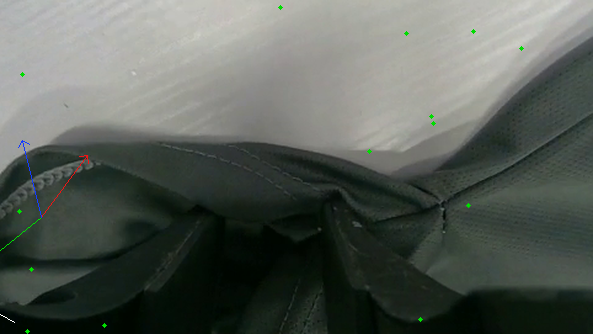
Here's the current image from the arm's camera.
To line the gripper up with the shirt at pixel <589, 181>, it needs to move 9.5 centimetres to the right.
